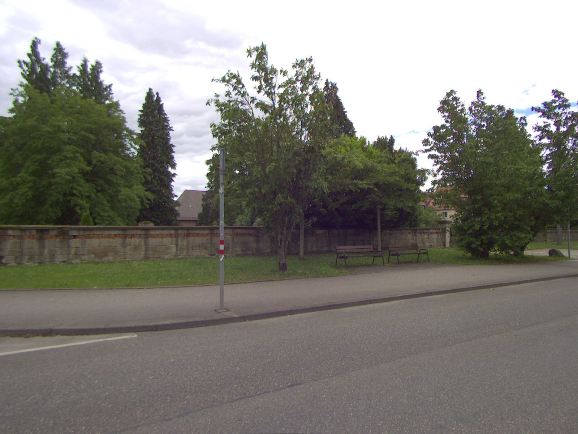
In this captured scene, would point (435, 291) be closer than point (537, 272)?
Yes

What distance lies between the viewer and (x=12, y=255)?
11.8 m

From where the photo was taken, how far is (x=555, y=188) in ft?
54.0

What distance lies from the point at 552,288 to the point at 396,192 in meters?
9.23

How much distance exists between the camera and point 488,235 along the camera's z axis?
16.1m

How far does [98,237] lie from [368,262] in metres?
10.3

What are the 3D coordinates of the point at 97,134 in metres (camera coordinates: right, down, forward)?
(-18.83, -7.78, 35.11)

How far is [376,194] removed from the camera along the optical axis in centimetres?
1807

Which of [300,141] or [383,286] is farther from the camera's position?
[300,141]

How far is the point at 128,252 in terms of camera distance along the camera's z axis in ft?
45.2

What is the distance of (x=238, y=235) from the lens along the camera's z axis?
16435mm

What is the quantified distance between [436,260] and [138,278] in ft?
40.0

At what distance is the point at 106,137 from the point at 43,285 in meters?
31.9

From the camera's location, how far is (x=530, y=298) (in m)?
7.71

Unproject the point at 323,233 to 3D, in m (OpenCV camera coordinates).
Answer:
(1.86, 0.88, 19.34)

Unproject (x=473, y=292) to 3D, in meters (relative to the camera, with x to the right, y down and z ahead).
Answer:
(4.57, 1.79, 8.81)

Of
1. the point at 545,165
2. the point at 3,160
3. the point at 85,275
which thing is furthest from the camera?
the point at 3,160

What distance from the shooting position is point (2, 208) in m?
26.4

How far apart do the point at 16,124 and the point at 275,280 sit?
1164 inches

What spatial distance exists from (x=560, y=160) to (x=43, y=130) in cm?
3472

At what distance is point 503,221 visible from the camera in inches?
624

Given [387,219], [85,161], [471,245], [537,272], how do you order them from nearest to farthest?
[537,272] → [471,245] → [387,219] → [85,161]
